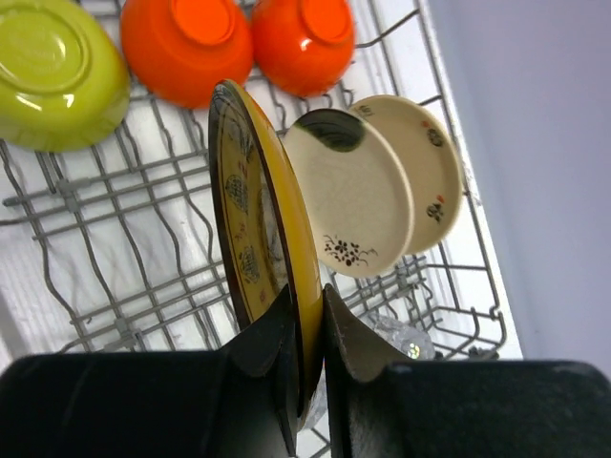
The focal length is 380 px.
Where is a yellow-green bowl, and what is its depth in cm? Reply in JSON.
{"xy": [64, 78], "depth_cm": 24.5}
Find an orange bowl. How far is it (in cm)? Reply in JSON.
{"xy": [183, 45], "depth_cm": 28.1}
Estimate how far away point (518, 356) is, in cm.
57.6
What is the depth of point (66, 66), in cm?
24.5
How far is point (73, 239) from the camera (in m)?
0.295
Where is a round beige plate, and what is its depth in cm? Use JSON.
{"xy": [423, 147], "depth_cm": 32.5}
